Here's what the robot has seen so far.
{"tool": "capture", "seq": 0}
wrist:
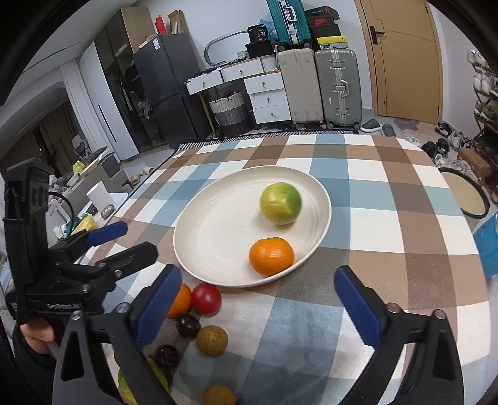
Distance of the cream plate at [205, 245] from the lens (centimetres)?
23.4 cm
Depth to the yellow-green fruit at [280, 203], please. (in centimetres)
20.1 cm
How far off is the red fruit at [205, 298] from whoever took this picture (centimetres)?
15.6 cm
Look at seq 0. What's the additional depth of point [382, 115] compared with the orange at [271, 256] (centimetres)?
161.1 cm
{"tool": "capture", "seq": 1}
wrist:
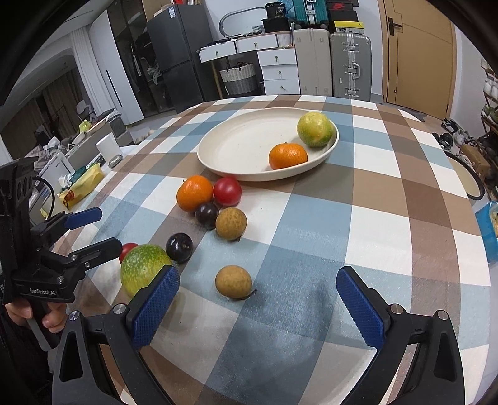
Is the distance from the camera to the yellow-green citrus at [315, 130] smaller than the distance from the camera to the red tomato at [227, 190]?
no
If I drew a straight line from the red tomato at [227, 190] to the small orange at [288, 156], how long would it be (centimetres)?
7.0 cm
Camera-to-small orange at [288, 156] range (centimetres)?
18.4 cm
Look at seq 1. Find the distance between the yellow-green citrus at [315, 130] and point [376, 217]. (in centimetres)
12.6 cm
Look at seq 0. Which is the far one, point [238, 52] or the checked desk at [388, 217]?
point [238, 52]
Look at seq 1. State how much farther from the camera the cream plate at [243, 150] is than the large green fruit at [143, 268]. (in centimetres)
14.8 cm
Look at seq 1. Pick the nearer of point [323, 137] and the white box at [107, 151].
point [323, 137]
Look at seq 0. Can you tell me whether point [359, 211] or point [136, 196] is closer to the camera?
point [359, 211]
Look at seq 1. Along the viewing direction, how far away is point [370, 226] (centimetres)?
15.2 cm
